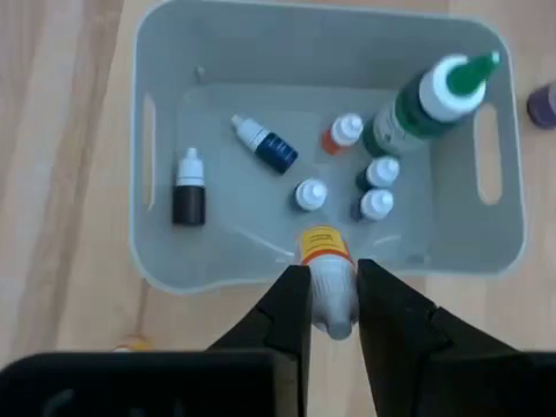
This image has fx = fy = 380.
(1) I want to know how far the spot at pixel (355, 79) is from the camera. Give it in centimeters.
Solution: 25.6 centimeters.
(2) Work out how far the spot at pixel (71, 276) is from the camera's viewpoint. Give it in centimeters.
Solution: 23.2 centimeters.
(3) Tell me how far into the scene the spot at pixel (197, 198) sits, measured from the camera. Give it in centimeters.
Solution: 23.1 centimeters.
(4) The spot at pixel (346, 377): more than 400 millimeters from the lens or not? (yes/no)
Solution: No.
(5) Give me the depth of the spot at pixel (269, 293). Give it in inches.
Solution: 3.2 inches.
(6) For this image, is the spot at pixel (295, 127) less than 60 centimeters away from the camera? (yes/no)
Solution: Yes.
